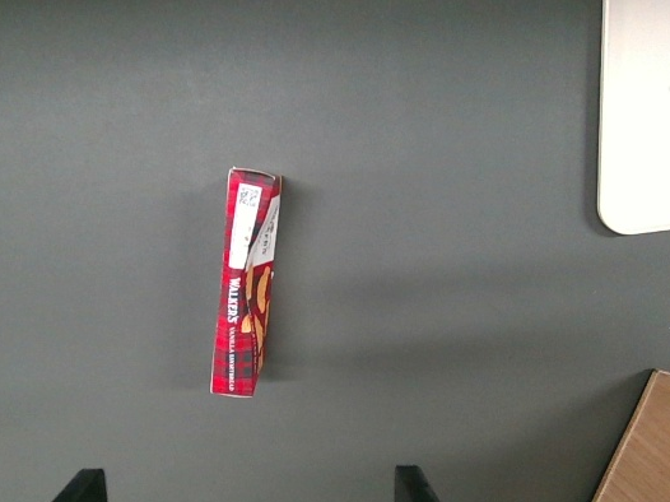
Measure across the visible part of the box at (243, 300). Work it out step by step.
Physical size ≈ 21.2 cm
Edges: (235, 395), (255, 171)
Size in pixels = √((255 - 235)² + (395 - 171)²) = 225 px
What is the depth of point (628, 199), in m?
0.502
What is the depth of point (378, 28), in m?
0.478
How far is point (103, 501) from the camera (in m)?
0.148
